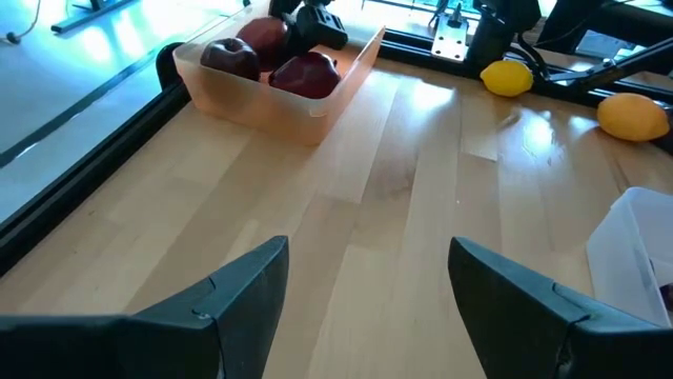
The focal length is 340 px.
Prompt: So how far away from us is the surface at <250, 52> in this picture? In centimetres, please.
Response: 37.1 centimetres

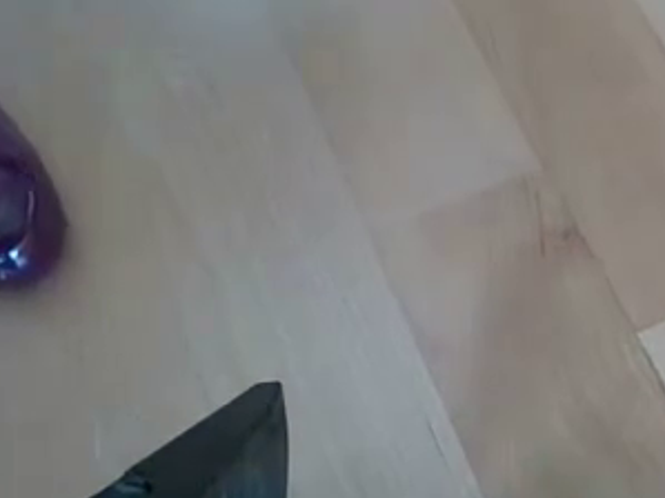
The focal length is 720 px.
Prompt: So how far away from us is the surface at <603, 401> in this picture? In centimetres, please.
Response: 15.2 centimetres

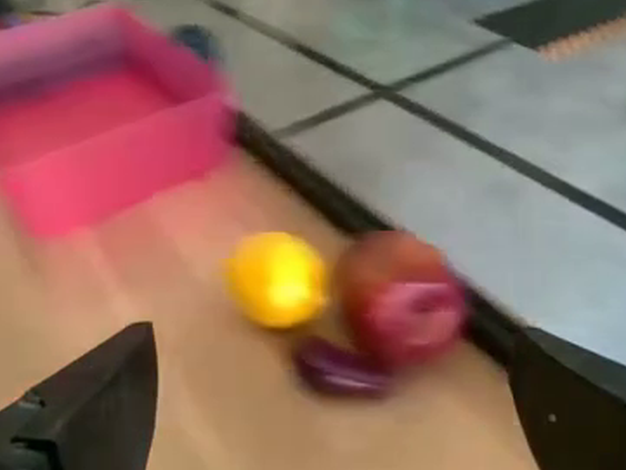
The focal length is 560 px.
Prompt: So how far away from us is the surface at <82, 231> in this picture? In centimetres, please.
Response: 41.5 centimetres

